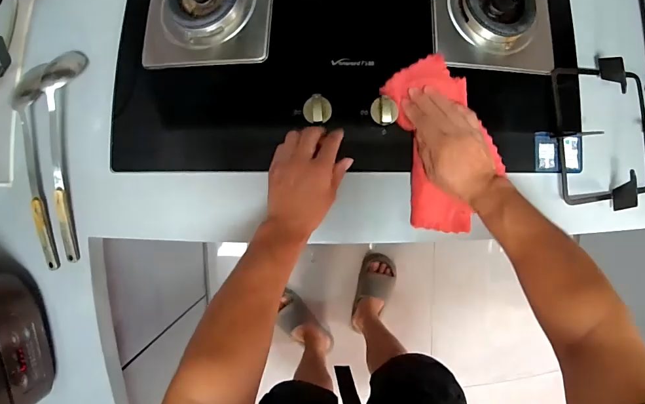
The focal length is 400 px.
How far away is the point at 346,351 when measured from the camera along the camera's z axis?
1.180 metres

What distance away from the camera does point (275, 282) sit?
413 millimetres

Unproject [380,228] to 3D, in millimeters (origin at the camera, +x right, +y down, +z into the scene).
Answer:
(177, 81, 1230)

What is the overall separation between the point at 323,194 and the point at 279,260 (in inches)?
4.09

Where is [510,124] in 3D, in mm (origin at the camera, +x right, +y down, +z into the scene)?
(279, -115, 545)

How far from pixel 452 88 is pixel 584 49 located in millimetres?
264

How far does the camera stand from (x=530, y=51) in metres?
0.543

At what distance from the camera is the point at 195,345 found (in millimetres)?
332

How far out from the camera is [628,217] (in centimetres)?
55.5

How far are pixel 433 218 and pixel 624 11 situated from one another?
0.545 metres

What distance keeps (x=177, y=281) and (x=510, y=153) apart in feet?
3.422

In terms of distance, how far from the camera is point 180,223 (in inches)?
23.12

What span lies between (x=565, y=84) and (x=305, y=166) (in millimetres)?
426

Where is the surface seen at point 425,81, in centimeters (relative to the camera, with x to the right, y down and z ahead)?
(14.3, -17.0, 53.9)

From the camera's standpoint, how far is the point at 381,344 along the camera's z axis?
3.616 ft

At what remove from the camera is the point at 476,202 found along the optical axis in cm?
48.9

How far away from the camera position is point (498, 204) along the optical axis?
17.92 inches
